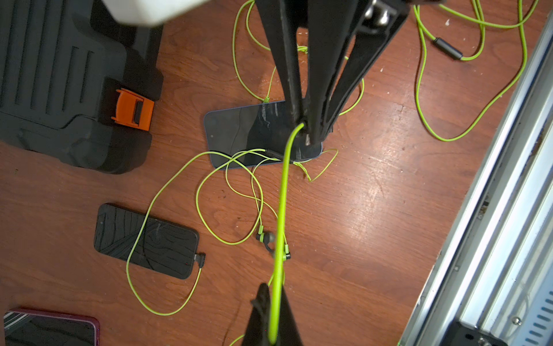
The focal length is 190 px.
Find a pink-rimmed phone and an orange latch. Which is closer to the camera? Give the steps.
Pink-rimmed phone: at (45, 329), depth: about 30.6 cm
Orange latch: at (133, 108), depth: about 21.9 cm
Comparison: 21.9 < 30.6
Closer to the camera: orange latch
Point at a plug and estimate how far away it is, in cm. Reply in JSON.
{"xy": [200, 258], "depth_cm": 27.9}
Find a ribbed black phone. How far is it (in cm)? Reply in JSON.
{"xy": [143, 240], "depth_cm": 28.4}
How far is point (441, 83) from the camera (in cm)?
23.8
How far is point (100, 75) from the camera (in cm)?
19.6
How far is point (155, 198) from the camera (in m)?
0.281
